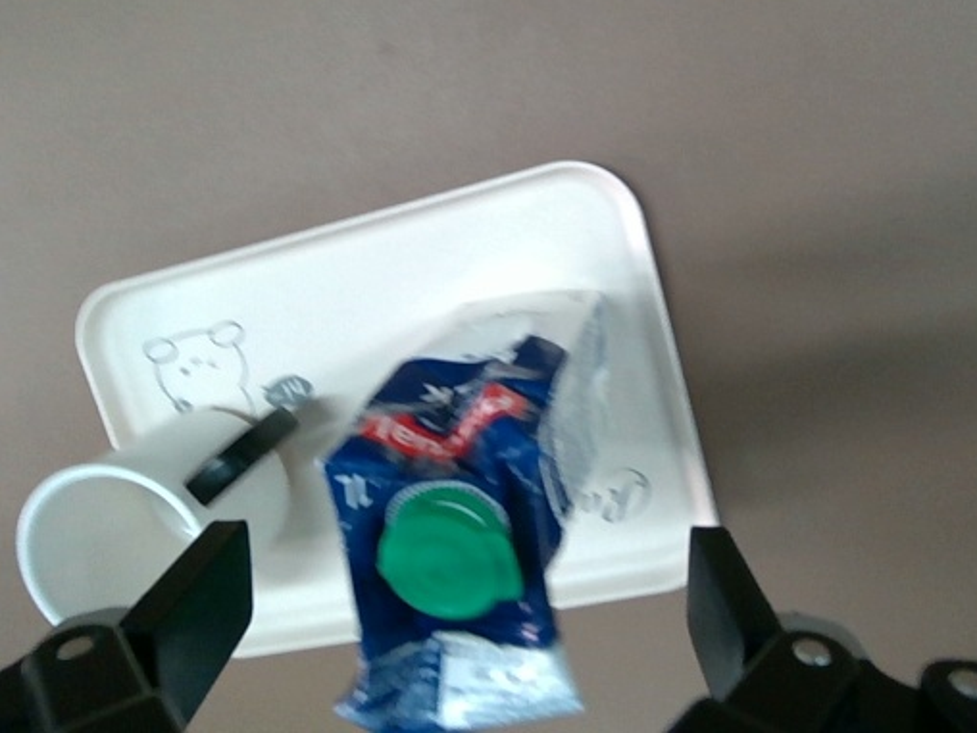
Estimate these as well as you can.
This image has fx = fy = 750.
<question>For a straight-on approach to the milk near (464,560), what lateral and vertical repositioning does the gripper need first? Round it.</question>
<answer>0 cm to the left, 1 cm down</answer>
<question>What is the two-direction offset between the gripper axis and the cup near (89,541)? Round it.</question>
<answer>20 cm to the left, 9 cm down</answer>
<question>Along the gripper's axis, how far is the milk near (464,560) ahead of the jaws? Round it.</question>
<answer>1 cm</answer>
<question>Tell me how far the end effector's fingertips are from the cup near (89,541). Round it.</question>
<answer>29 cm</answer>
